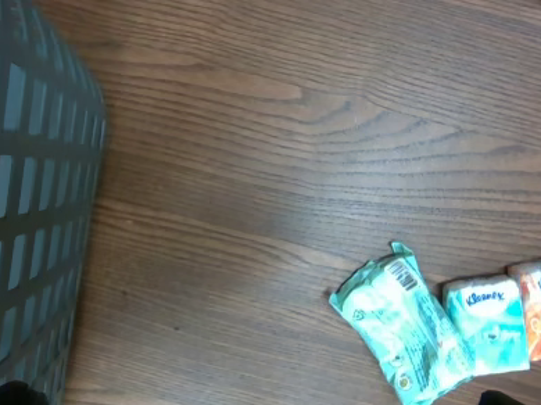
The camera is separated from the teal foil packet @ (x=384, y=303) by 35.8 cm.
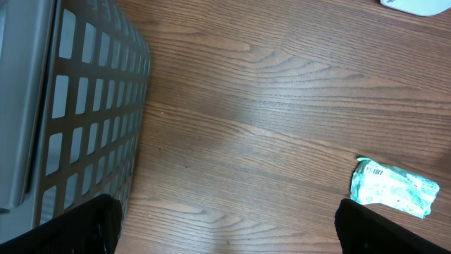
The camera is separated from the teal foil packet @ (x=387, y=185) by 36.4 cm.
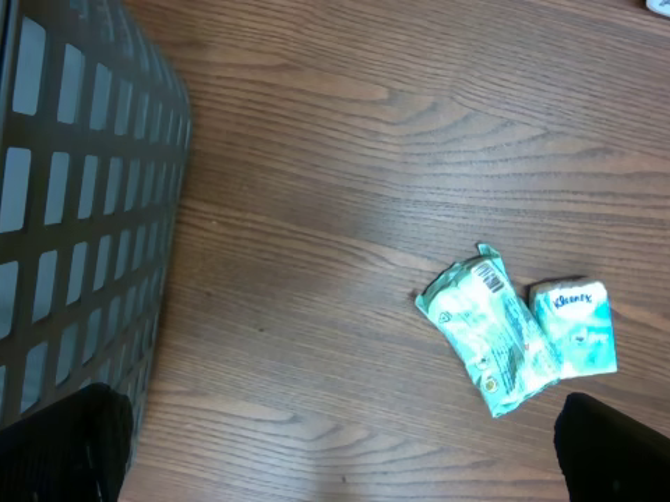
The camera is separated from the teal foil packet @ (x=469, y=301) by 35.7 cm.
